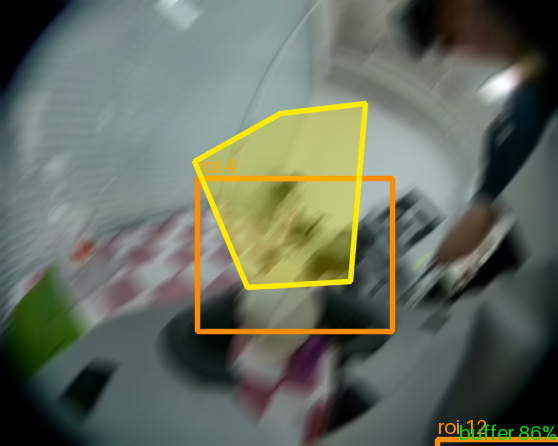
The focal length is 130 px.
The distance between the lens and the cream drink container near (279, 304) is 0.06m.
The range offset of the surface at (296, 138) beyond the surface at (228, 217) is 0.96m.
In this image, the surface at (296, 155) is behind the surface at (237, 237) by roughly 1.17m.
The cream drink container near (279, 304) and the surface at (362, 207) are 2.05m apart.
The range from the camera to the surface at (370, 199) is 1.67m.
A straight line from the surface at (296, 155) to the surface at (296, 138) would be 0.22m long.
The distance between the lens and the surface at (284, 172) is 1.71m.
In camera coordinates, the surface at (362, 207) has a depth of 1.72m.
